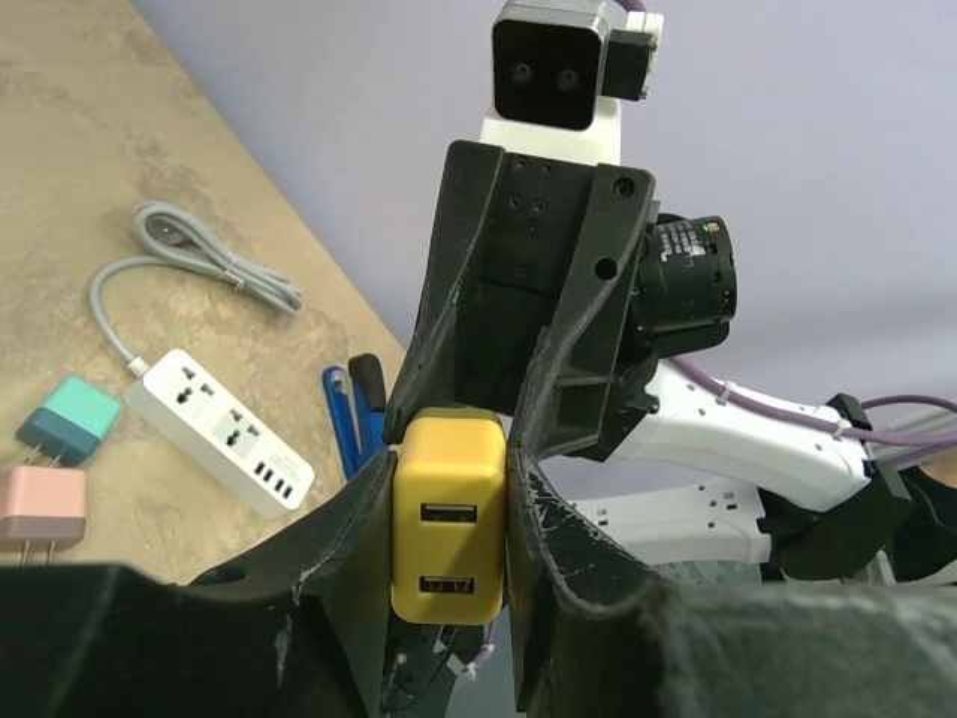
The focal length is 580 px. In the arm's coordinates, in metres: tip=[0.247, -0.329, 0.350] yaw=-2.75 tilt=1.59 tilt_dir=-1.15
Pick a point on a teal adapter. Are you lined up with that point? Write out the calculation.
Teal adapter: pixel (68, 424)
Spot straight below the gripper: left of the picture
Gap right in the picture ≈ -0.038 m (measured in the arm's xy plane; from this camera angle, the point appears right of the landing spot)
Gap up in the picture ≈ 0.148 m
Picture right, in the arm's axes = (cos(yaw), sin(yaw)) = (cos(-2.75), sin(-2.75)) = (-0.924, -0.382)
Picture up, in the arm's axes = (-sin(yaw), cos(yaw)) = (0.382, -0.924)
Move = gap right · picture right + gap up · picture up = -0.038 · (-0.924, -0.382) + 0.148 · (0.382, -0.924) = (0.092, -0.122) m
Target = tip + move = (0.247, -0.329) + (0.092, -0.122) = (0.339, -0.451) m
Length of the move = √(0.092² + (-0.122)²) = 0.153 m
Lined up (within 0.02 m)? 0.153 ≥ 0.02, so no
